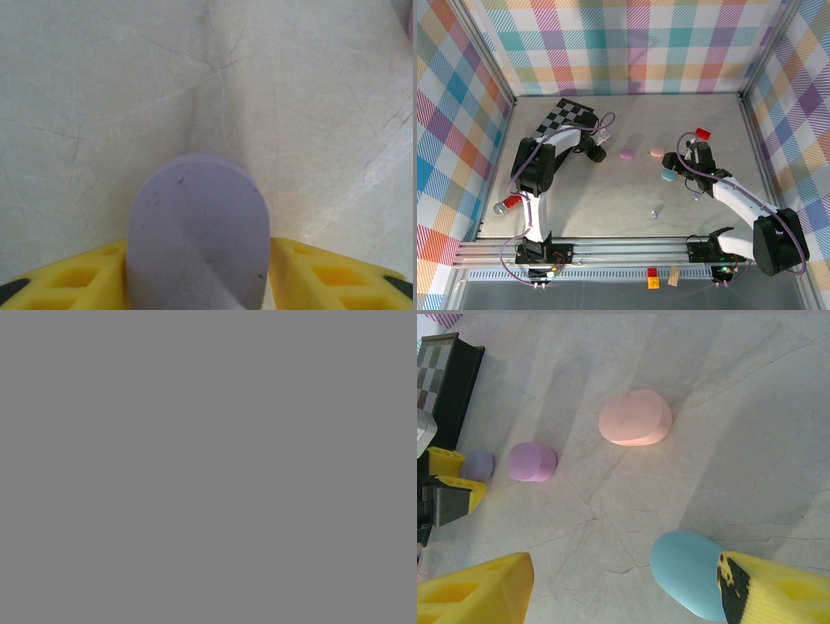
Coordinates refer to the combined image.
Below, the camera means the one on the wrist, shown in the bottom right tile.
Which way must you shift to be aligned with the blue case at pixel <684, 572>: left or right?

right

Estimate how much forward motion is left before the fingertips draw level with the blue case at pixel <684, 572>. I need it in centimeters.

4.1 centimetres

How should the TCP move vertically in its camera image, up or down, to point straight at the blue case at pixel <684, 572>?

down

